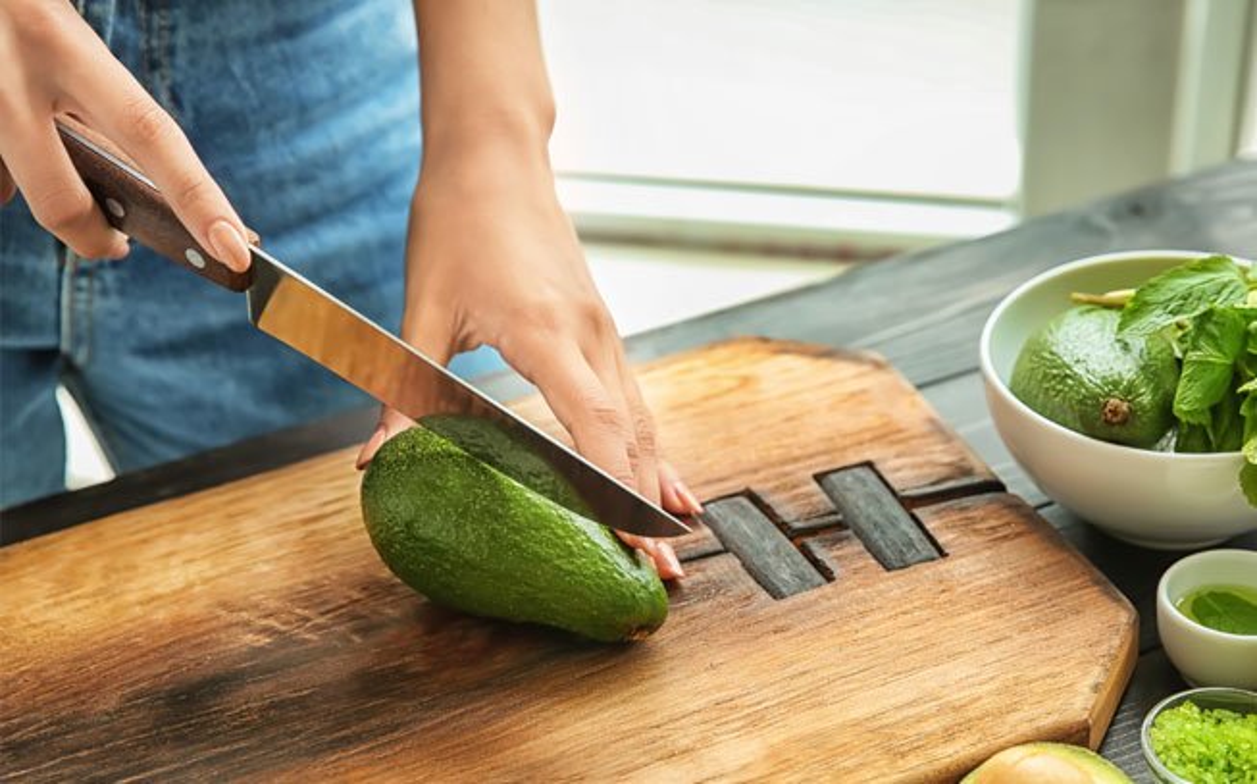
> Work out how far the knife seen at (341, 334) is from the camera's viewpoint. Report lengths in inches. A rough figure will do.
34 inches
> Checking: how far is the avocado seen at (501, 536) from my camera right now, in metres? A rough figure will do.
0.86 metres
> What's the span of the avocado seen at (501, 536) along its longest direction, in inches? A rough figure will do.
4 inches
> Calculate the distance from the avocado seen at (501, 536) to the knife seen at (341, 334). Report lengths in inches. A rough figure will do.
3 inches
